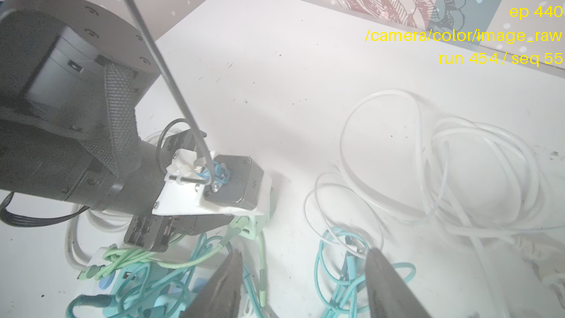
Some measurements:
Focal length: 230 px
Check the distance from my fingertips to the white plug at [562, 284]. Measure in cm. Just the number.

25.5

